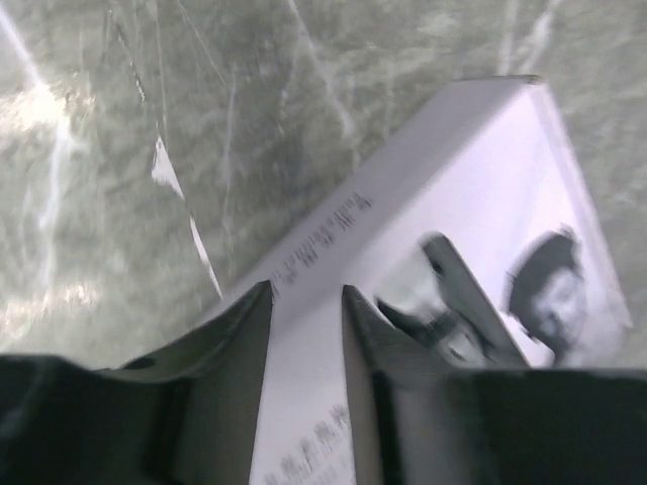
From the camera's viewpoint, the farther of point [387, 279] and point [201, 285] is point [201, 285].
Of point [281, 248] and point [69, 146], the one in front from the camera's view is point [69, 146].
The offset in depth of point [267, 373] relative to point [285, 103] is -1.0 in.
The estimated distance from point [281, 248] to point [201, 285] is 1.8 in.
